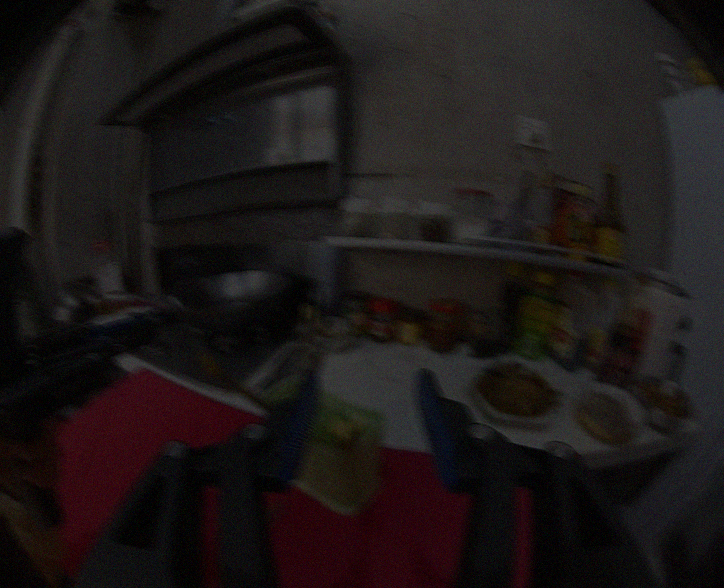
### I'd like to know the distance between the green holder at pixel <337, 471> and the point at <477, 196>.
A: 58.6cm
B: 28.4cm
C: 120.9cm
A

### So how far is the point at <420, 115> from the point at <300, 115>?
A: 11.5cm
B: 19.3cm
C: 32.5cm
C

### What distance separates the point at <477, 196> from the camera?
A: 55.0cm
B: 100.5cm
A

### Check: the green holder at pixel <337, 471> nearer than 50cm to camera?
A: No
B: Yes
B

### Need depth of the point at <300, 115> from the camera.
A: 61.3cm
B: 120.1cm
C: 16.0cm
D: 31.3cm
A

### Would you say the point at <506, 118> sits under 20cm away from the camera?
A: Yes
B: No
B

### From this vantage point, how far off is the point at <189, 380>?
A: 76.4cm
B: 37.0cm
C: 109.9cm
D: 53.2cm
D

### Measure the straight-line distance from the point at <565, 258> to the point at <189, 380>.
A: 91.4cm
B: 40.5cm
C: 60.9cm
A

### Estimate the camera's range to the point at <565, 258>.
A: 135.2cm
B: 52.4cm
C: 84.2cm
B

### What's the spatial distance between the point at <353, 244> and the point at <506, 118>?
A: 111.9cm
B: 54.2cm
B

